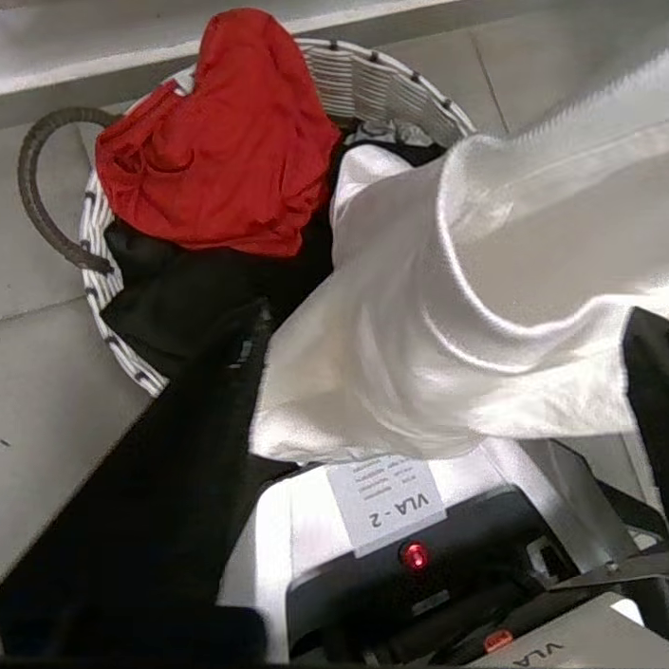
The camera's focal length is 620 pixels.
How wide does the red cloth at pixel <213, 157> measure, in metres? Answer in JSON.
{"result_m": 0.187}

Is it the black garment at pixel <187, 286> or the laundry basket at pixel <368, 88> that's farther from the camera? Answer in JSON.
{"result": "laundry basket"}

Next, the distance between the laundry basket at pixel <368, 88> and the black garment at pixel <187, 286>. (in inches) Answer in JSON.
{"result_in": 10.5}

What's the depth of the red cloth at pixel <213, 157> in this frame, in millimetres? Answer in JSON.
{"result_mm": 493}

